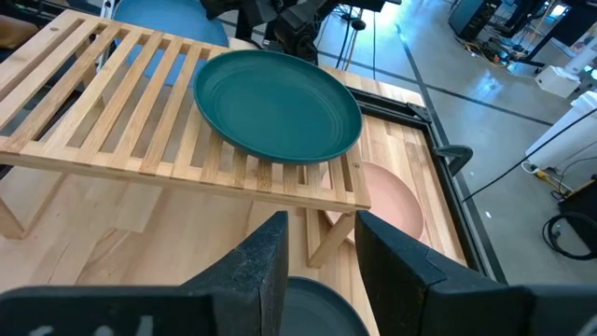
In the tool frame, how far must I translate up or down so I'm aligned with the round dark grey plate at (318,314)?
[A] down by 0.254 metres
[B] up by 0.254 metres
A
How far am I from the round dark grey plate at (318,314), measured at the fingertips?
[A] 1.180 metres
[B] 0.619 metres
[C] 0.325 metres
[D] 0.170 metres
C
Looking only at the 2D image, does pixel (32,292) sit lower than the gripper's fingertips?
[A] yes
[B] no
A
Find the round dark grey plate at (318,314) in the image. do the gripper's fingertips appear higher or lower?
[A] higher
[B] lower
A
